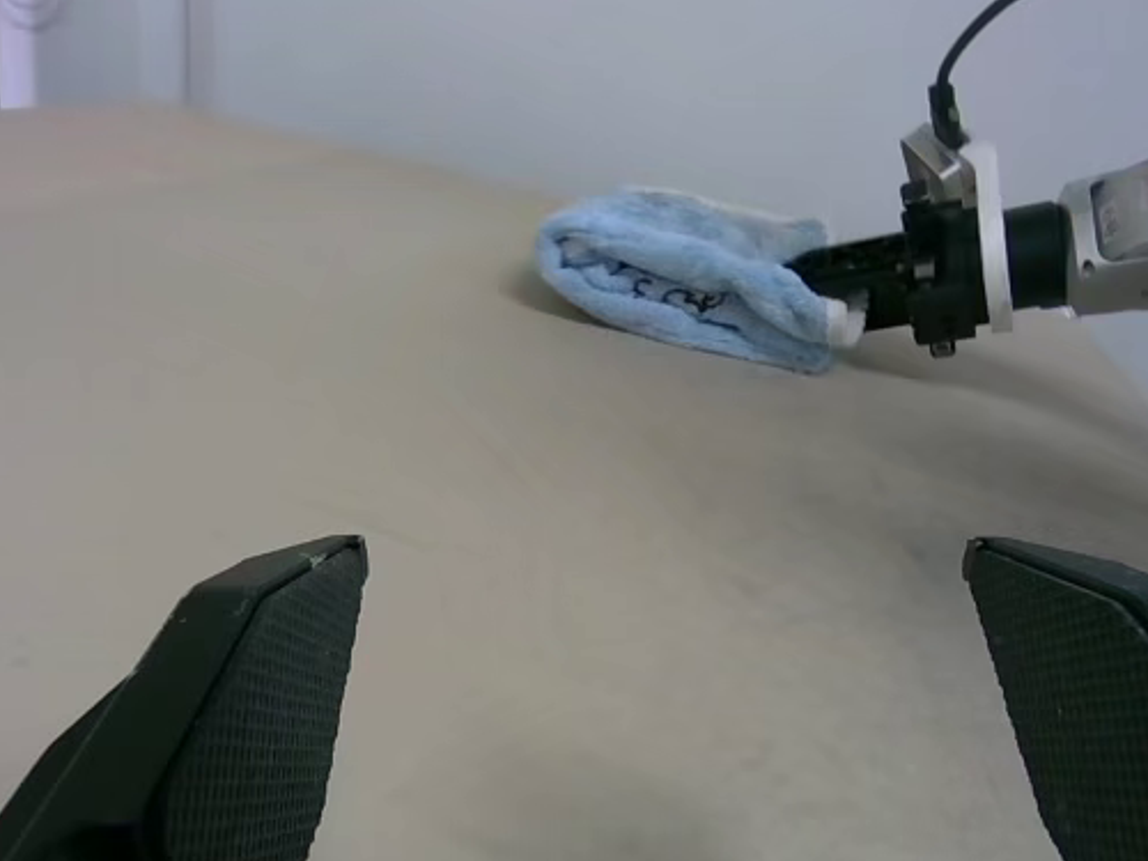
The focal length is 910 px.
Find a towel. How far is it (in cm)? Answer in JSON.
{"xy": [666, 265], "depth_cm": 40.1}
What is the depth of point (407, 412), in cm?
29.7
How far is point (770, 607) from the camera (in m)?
0.23
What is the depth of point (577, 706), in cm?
18.8
